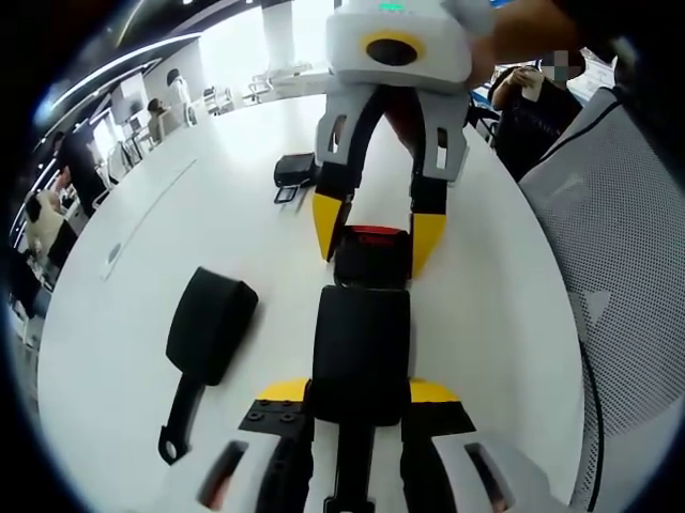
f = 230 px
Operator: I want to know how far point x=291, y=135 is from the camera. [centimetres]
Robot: 32.6 cm.
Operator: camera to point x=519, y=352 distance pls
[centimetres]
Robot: 12.2 cm.
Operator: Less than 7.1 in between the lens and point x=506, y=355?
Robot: Yes.
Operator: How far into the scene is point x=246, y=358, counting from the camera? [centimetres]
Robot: 12.7 cm.
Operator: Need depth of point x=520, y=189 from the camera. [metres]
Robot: 0.234 m.
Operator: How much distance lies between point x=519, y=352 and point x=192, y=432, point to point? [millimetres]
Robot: 232 mm.
